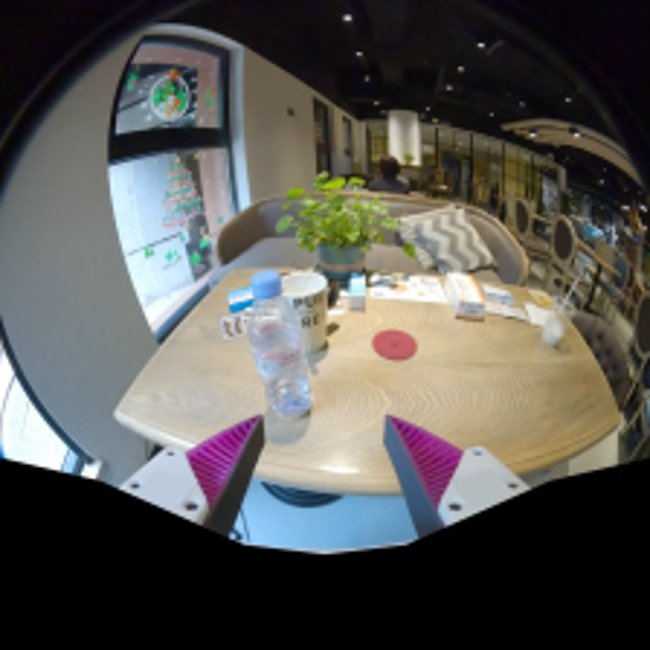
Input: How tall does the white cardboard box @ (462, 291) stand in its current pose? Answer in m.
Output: 0.051
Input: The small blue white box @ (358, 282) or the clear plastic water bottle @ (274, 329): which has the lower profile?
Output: small blue white box
